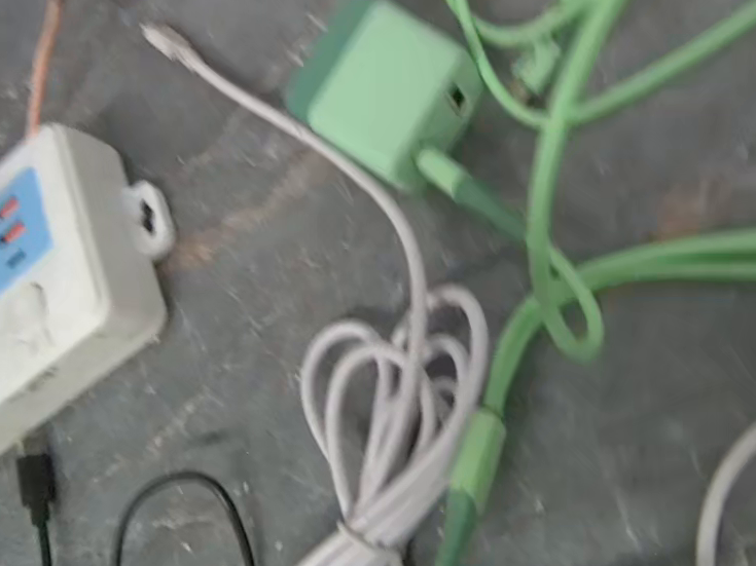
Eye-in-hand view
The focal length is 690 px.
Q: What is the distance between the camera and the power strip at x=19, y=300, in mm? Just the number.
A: 230
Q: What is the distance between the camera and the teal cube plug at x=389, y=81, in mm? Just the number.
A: 194
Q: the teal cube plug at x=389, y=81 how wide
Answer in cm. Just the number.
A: 5
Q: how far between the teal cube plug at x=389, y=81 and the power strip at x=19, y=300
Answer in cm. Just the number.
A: 14
